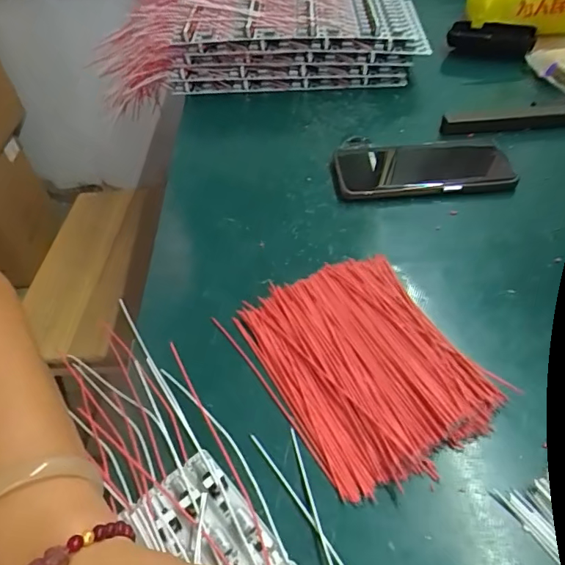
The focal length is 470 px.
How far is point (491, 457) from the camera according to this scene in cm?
26.9

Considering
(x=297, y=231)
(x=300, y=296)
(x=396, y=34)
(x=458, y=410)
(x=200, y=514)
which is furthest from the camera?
(x=396, y=34)

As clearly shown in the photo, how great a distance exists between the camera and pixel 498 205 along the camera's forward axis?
42.3 centimetres

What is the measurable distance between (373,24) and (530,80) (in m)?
0.199

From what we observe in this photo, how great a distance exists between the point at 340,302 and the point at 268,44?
0.378 metres

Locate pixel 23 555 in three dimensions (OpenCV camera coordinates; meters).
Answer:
(-0.105, 0.111, 0.191)

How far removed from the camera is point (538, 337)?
32.3cm

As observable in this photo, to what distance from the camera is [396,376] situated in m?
0.291

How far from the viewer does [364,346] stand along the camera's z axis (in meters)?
0.307

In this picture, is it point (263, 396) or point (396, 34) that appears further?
point (396, 34)

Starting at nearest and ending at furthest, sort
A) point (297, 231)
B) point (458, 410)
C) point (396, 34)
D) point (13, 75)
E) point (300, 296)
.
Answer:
point (458, 410) → point (300, 296) → point (297, 231) → point (396, 34) → point (13, 75)

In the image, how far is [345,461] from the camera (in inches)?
10.54

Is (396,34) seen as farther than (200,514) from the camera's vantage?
Yes

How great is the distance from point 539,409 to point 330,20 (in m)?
0.492

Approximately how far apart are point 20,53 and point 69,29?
0.196 m

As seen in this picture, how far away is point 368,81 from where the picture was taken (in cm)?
57.4

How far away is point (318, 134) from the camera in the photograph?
0.508m

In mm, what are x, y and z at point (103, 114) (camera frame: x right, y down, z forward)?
(-536, -503, 1404)

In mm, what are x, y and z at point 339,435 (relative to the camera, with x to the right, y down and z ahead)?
(33, 90, 276)

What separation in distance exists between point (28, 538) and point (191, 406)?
10.8 cm

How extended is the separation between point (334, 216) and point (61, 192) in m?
1.442

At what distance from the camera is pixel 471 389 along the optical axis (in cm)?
28.4

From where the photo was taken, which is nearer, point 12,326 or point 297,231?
point 12,326
